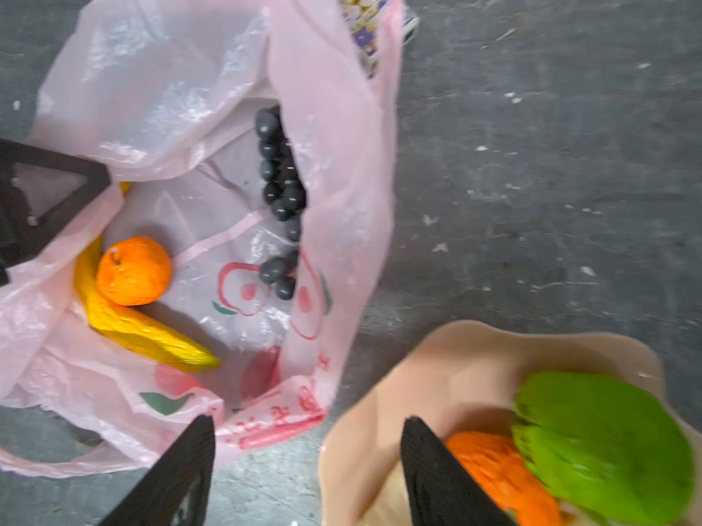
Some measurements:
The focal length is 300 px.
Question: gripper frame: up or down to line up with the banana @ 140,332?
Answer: You'd move down.

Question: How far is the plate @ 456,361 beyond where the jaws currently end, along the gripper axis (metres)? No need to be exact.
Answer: Roughly 0.09 metres.

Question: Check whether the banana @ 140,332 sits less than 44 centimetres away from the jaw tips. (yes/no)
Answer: yes

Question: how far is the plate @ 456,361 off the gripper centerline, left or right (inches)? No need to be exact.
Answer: About 4 inches right.

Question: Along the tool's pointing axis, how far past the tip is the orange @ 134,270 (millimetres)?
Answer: About 149 millimetres.

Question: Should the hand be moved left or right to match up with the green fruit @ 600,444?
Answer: That's right.

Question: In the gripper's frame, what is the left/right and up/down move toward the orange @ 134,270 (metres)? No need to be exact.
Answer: Shift 0.14 metres left and 0.03 metres down.

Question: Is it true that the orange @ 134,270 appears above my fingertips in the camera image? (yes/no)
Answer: Yes.

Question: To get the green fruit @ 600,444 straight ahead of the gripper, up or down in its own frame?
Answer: Go down.

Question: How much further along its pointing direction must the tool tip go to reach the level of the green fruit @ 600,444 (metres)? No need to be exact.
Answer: Roughly 0.03 metres.

